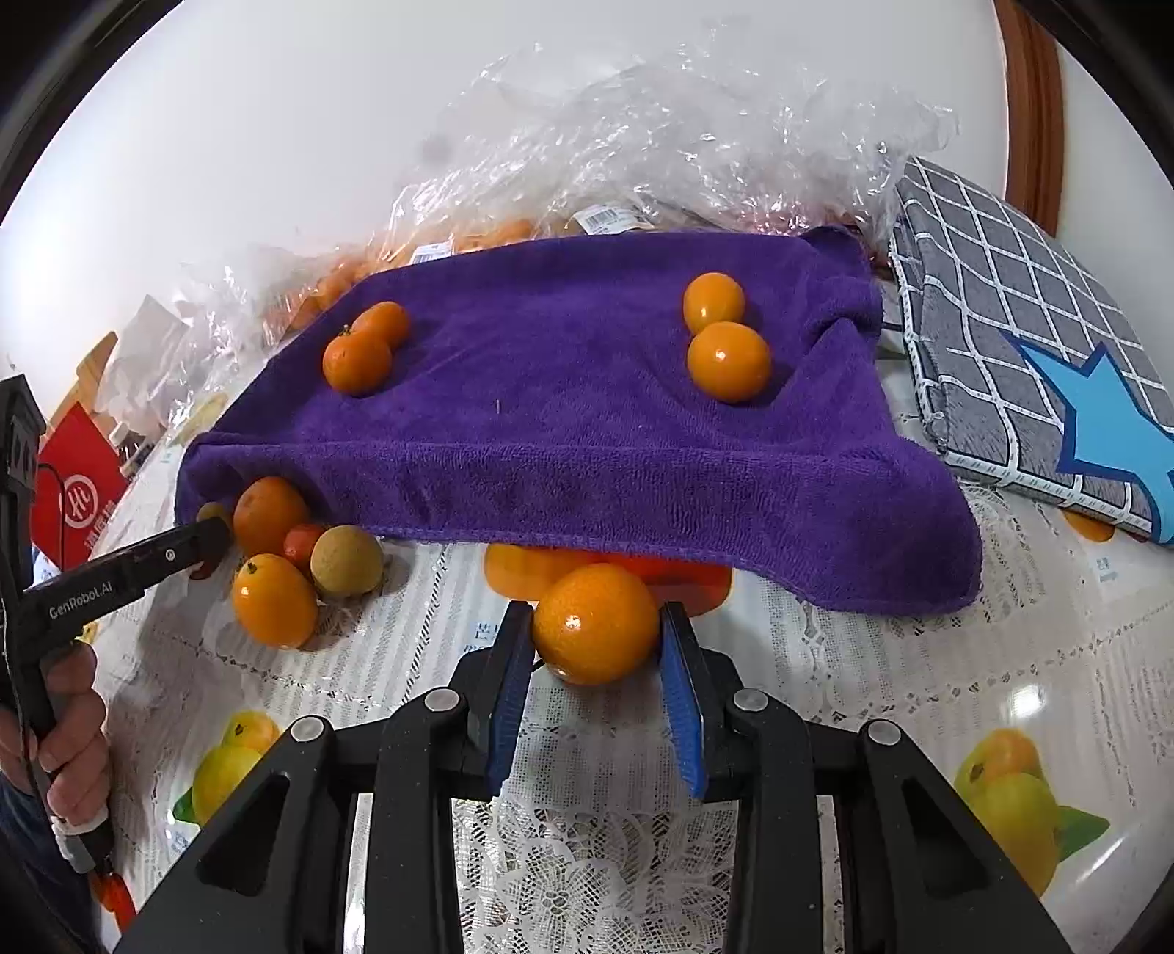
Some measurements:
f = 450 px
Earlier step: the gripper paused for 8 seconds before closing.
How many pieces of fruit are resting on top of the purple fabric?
There are four pieces of fruit on top of it.
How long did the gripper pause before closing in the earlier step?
8 seconds
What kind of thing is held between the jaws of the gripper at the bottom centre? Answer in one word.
Fruit
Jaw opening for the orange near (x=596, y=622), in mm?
Close to 32 mm.
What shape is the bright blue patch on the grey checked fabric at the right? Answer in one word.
Star
